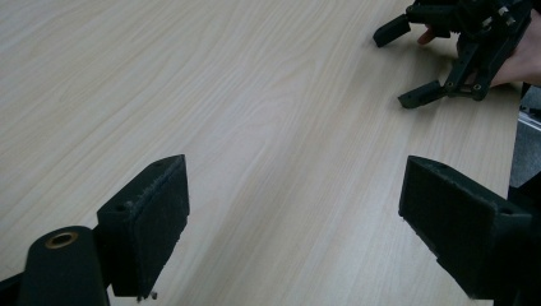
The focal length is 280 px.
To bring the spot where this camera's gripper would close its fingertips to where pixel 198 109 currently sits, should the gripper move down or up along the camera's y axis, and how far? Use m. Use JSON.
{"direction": "up", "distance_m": 0.052}

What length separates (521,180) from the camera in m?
1.074

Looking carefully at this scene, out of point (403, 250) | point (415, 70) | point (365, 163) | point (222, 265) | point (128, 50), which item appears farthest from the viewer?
point (415, 70)

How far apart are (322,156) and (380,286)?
121 mm

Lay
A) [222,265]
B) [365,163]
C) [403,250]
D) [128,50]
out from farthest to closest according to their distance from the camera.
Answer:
[128,50] > [365,163] > [403,250] > [222,265]

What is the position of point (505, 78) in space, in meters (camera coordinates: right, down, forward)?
(0.236, -0.075, 0.275)

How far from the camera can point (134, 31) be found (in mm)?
319

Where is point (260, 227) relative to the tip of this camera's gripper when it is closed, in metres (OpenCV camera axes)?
(-0.018, 0.055, 0.118)

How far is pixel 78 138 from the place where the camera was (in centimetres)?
25.1

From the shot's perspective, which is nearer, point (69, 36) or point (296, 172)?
point (296, 172)

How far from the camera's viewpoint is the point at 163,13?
33.7 centimetres

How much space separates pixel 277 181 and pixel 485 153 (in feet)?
0.738

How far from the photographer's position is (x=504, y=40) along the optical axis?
0.250 m

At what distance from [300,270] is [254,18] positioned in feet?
0.976

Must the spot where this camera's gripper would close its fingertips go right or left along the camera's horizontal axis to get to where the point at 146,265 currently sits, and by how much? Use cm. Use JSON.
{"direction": "left", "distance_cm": 4.0}

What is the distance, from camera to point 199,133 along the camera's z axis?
0.266m

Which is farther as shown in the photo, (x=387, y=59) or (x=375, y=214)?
(x=387, y=59)

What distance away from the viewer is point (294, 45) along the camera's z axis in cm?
33.6

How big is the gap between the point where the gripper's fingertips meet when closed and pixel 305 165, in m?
0.151

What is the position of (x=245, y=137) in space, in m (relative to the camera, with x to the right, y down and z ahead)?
(-0.024, -0.016, 0.269)

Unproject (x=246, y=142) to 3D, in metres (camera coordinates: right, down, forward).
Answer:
(-0.023, -0.011, 0.267)

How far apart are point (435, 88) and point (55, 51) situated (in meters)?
0.398

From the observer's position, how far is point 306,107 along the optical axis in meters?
0.294

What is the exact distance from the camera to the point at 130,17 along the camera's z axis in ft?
1.079

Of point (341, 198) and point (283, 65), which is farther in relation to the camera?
point (283, 65)

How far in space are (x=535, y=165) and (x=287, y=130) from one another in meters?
1.345

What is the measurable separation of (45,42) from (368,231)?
0.384 m
